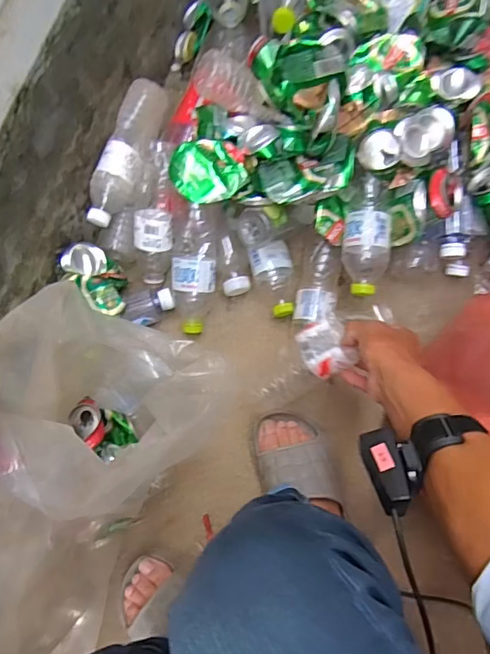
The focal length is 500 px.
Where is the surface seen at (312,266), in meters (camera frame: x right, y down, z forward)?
(0.102, -0.091, 0.756)

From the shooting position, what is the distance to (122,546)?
0.702 meters

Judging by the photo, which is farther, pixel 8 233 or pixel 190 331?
pixel 190 331

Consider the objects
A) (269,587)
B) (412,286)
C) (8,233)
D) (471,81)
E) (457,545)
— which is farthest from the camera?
(412,286)

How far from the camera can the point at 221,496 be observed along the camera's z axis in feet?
2.431

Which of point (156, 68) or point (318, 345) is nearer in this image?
point (318, 345)

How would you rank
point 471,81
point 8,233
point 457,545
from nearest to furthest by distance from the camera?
point 457,545 < point 8,233 < point 471,81

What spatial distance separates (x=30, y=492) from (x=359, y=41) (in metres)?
0.723

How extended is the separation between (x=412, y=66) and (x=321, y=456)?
0.557 metres

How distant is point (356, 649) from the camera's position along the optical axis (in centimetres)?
25.2

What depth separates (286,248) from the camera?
2.594 ft

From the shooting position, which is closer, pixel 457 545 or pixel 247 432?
pixel 457 545

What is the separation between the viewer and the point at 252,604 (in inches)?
9.88

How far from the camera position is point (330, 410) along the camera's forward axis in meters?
0.774

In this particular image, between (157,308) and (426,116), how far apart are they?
46.7 centimetres

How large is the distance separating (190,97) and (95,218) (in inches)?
9.32

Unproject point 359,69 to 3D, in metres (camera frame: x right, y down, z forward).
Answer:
(0.161, -0.360, 0.698)

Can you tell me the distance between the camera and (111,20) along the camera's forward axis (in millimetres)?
642

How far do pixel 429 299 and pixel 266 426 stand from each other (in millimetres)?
324

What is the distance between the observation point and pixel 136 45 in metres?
0.733

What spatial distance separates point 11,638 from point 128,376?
369 mm

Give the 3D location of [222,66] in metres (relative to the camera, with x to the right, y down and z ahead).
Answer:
(-0.031, -0.363, 0.695)

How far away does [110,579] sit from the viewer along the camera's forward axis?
0.688 m
